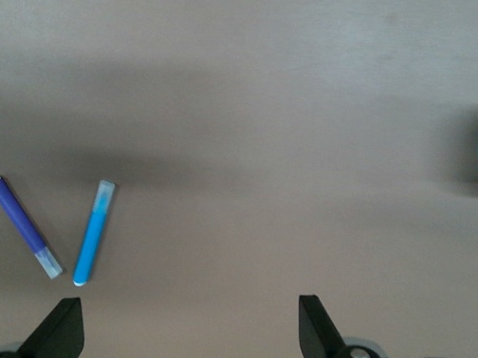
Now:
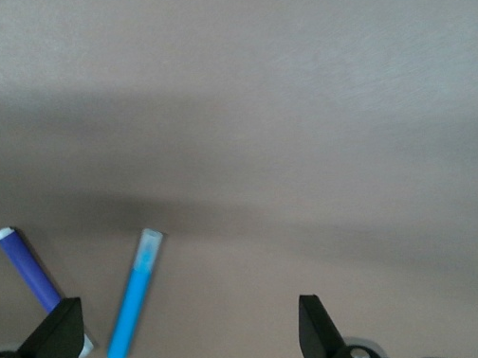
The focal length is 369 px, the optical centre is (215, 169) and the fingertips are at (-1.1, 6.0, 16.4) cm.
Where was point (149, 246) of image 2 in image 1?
[104, 193]
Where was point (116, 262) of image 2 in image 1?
[81, 205]
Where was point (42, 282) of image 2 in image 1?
[23, 221]
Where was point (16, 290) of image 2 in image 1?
[3, 225]
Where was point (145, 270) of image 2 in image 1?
[102, 212]
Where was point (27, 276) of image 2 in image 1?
[11, 215]
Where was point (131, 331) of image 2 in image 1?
[91, 259]
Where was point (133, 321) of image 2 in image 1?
[92, 251]
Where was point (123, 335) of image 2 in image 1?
[85, 262]
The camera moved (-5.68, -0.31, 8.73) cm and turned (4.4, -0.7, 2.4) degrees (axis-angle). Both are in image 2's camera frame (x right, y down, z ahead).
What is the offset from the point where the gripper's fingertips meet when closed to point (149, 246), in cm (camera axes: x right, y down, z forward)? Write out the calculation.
Same point in image 1: (104, 193)
Lens distortion: small
With the camera's turn undone = (104, 193) rotated by (-4.4, 0.7, -2.4) degrees = (110, 226)
Shift in x = 110 - 149 = -39 px
Pixels from centre = 110 - 215 = -105 px
Depth = (focal length * move right - pixels from centre * move ahead) / shift = (369 * (-5.68) - (-105) * 8.73) / (-39) = (-2095.92 - (-916.65)) / (-39) = -1179.27 / (-39) = 30.2 cm
Right of the camera = (x - centre x) * depth / focal length = (149 - 215) * 30.2 / 369 = -5.4 cm
Down from the camera = (y - centre y) * depth / focal length = (246 - 169) * 30.2 / 369 = 6.3 cm
Offset = (right, down, depth) - fingertips = (-5.4, 6.3, 30.2) - (-1.1, 6.0, 16.4) = (-4.3, 0.3, 13.8) cm
Would the fingertips close on that exact spot? no
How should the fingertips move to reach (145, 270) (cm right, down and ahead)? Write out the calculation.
Same point in image 1: (102, 212)
Lens distortion: small
With the camera's turn undone = (102, 212) rotated by (-4.4, 0.7, -2.4) degrees = (108, 245)
Shift in x = 108 - 145 = -37 px
Pixels from centre = 108 - 215 = -107 px
Depth = (focal length * move right - pixels from centre * move ahead) / shift = (369 * (-5.68) - (-107) * 8.73) / (-37) = (-2095.92 - (-934.11)) / (-37) = -1161.81 / (-37) = 31.4 cm
Right of the camera = (x - centre x) * depth / focal length = (145 - 215) * 31.4 / 369 = -6.0 cm
Down from the camera = (y - centre y) * depth / focal length = (270 - 169) * 31.4 / 369 = 8.6 cm
Offset = (right, down, depth) - fingertips = (-6.0, 8.6, 31.4) - (-1.1, 6.0, 16.4) = (-4.9, 2.6, 15.0) cm
Would the fingertips close on that exact spot? no
